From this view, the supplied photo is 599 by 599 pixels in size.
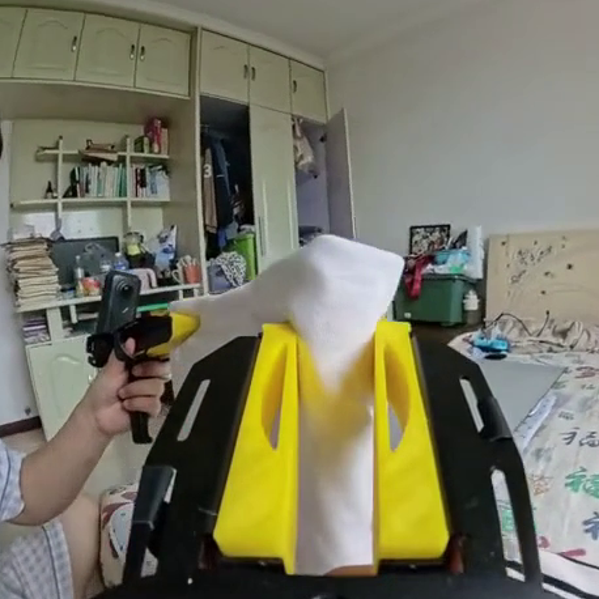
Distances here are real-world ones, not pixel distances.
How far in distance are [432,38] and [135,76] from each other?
2.658 m

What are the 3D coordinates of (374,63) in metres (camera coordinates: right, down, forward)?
(0.724, -2.472, 3.379)

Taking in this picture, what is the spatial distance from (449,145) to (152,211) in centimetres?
278.6

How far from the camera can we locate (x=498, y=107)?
2542 mm

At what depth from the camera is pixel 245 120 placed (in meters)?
3.388

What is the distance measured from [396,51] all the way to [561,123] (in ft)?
5.958

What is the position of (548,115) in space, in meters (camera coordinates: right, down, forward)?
(1.871, -1.472, 2.253)

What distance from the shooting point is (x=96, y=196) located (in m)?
2.924

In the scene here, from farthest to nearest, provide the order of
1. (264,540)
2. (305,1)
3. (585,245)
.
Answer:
(305,1), (585,245), (264,540)

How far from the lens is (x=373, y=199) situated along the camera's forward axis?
3.528 meters

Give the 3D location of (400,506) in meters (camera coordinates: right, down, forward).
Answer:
(0.019, 0.039, 0.061)

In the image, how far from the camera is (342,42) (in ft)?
11.437

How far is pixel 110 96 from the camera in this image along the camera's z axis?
260.3 cm

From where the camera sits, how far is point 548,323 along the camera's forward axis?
2.087 meters

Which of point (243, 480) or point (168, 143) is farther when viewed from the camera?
point (168, 143)

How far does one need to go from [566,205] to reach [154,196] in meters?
3.473

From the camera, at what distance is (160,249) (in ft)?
10.647

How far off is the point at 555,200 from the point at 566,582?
2.704 m

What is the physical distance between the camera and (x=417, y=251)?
319.2 centimetres

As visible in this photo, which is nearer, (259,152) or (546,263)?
(546,263)

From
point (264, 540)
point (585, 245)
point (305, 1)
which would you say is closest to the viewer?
point (264, 540)

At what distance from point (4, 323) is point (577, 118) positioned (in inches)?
184.93
